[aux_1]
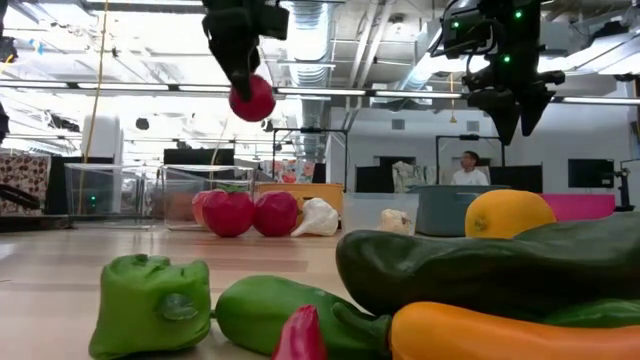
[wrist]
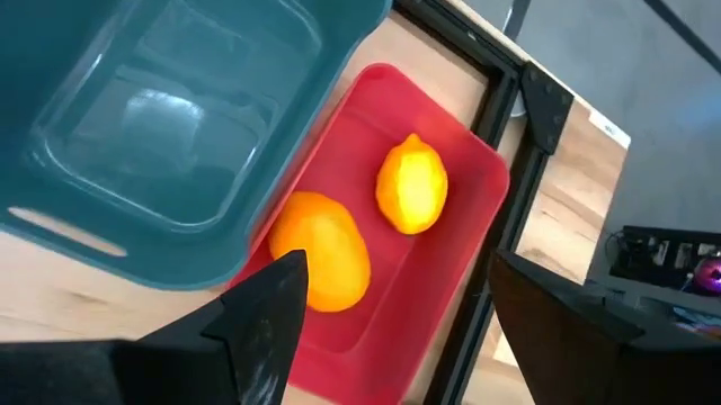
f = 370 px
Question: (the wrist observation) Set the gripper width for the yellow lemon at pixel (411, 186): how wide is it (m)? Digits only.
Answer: 0.056

